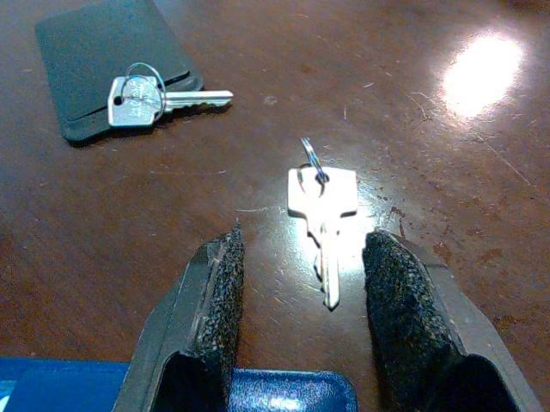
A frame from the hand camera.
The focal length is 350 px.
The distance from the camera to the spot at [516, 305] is 11.0 cm.
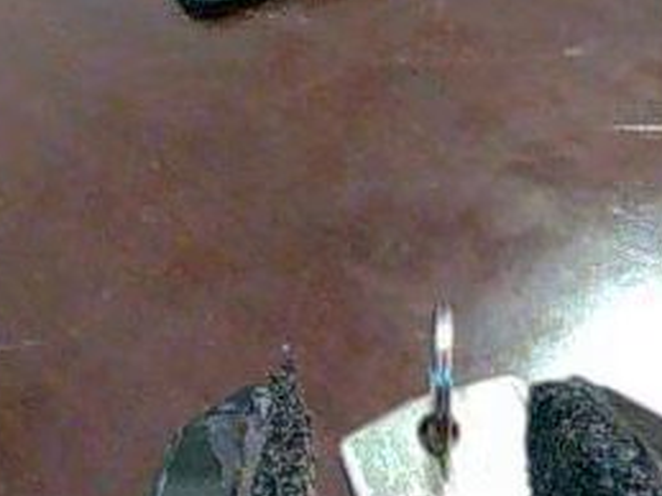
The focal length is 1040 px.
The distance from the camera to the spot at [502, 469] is 12.5 cm.
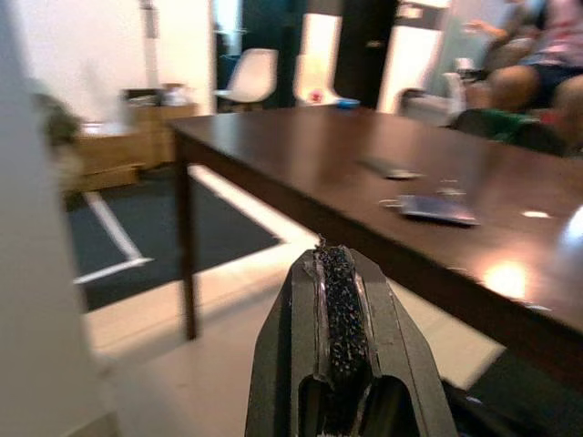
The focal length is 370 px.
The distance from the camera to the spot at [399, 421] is 6.5 cm.
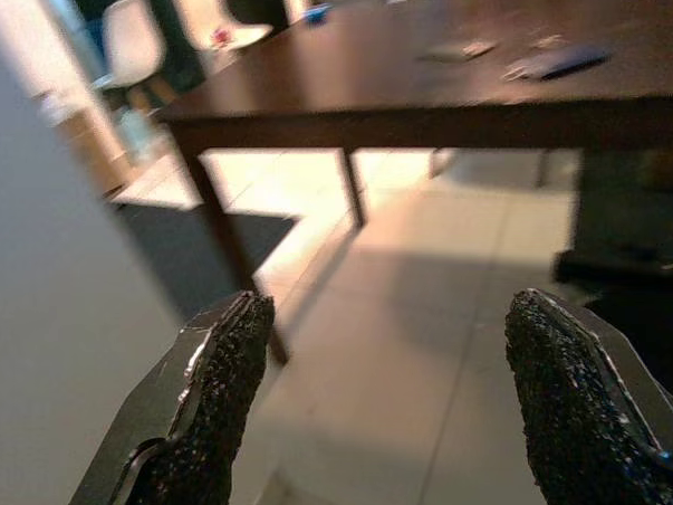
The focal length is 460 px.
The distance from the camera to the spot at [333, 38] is 95.7 cm.
